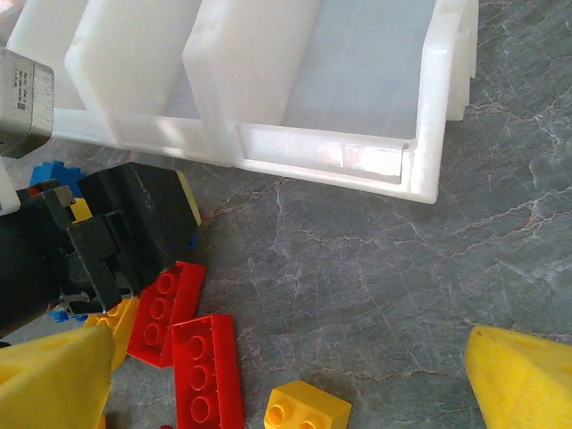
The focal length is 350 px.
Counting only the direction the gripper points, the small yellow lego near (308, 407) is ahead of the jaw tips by 0.03 metres.
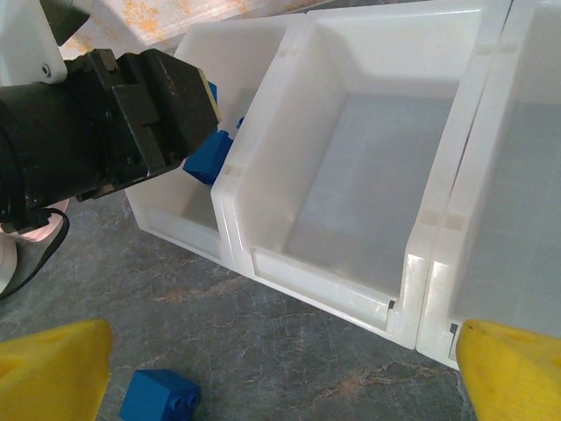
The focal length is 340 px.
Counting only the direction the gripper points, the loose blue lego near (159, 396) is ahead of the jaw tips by 0.08 metres.
